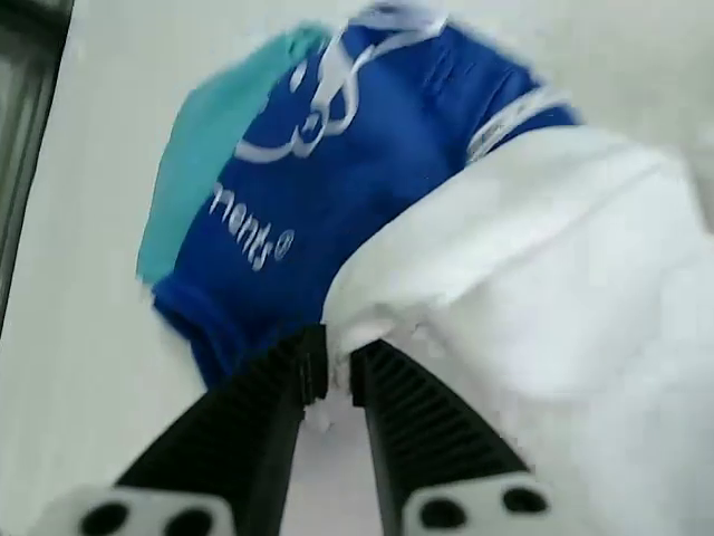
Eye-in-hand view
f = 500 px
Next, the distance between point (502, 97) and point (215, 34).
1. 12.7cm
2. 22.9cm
2.
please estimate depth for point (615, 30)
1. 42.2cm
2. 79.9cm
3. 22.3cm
3.
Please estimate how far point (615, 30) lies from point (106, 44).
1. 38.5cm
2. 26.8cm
1.
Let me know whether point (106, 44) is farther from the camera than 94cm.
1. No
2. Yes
1.
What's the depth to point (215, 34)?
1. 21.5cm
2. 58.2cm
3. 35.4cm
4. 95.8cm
3.
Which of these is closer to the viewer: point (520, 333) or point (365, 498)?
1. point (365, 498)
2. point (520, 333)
2.
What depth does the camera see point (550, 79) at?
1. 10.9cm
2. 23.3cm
2.
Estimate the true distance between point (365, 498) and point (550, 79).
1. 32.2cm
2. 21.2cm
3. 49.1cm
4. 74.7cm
2.
